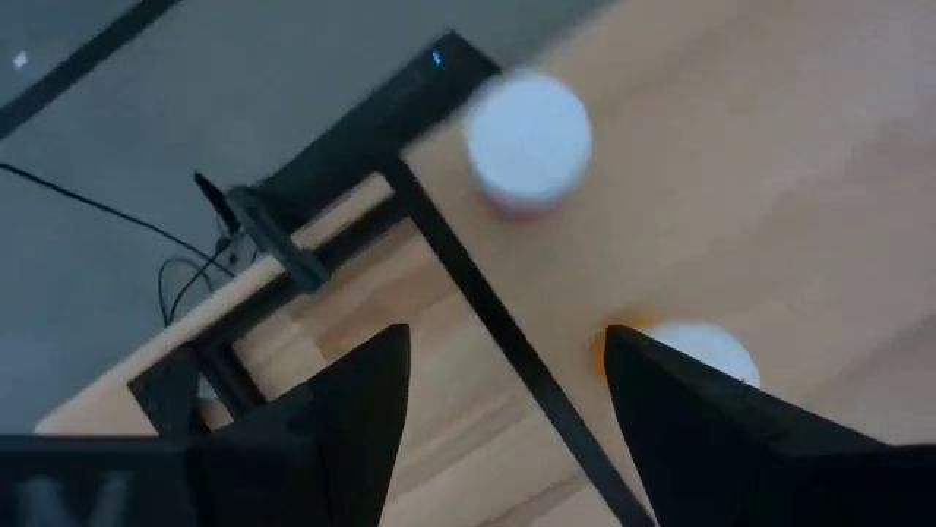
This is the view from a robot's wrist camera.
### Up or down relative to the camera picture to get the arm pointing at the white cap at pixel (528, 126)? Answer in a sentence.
Nudge it up.

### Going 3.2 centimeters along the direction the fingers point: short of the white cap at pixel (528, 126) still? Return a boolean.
True

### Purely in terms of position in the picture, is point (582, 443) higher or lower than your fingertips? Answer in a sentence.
Point (582, 443) is lower in the picture.

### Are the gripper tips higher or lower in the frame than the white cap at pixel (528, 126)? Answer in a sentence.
The gripper tips are lower in the frame.

